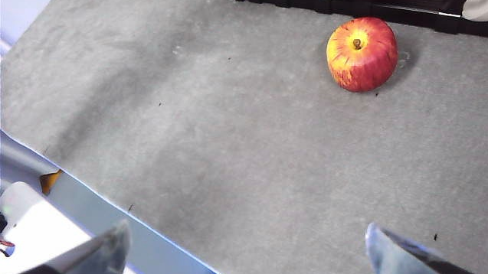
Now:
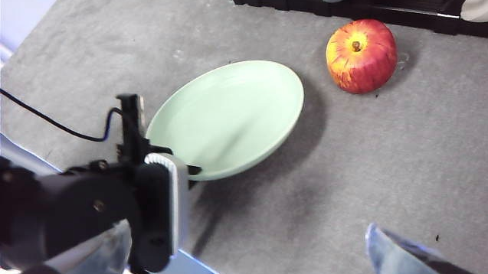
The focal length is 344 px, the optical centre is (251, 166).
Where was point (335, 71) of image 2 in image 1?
[335, 69]
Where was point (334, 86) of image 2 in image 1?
[334, 84]
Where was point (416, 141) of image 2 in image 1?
[415, 140]
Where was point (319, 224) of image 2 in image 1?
[317, 222]
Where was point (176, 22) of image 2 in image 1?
[176, 18]
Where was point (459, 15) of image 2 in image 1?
[460, 14]
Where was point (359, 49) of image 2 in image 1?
[360, 47]
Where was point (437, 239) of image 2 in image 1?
[435, 238]
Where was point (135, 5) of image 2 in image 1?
[135, 0]
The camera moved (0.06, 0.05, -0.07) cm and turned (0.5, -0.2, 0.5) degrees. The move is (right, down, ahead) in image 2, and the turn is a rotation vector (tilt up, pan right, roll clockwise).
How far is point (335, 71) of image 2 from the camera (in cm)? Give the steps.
Match in image 1: (335, 69)
Lens distortion: small
With the camera's turn undone = (335, 69) rotated by (-0.5, 0.2, -0.5) degrees = (335, 71)
Shift in x = 335 - 335 = 0 px, too small to triangulate
Depth ~ 36.2 cm
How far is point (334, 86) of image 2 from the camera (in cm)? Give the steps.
Match in image 1: (334, 84)
Lens distortion: small
With the camera's turn undone = (334, 84) rotated by (-0.5, 0.2, -0.5) degrees = (334, 86)
Shift in x = 334 - 334 = 0 px, too small to triangulate
Depth ~ 41.2 cm
